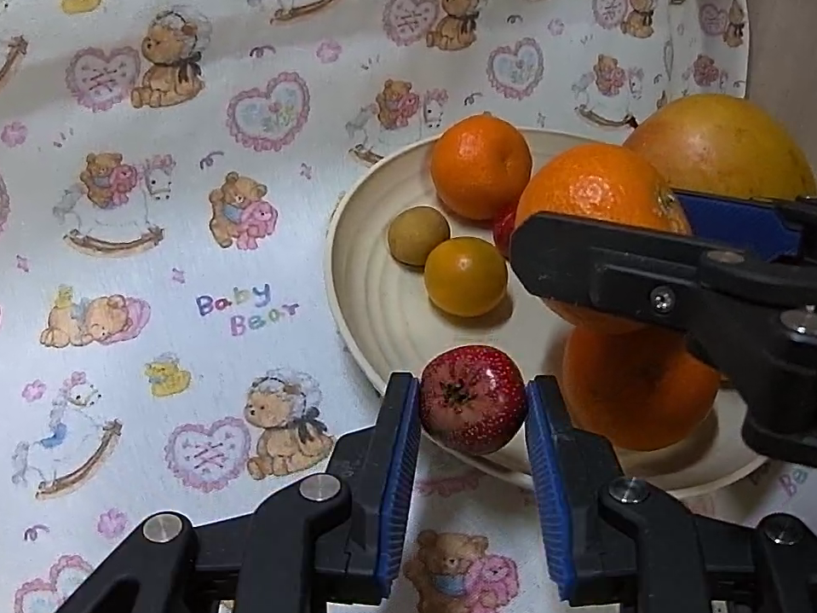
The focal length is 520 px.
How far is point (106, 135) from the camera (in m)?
0.16
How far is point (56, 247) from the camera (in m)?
0.16
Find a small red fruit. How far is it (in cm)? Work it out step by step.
Pixel: (471, 398)
Edges: (473, 345), (473, 454)
Apparent span = 454 - 345 = 109 px
True span ≈ 2.6 cm
Depth = focal length * true span / apparent span = 520 * 2.6 / 109 = 12.4 cm
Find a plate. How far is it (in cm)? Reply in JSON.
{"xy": [391, 329], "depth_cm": 17.9}
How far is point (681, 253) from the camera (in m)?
0.09
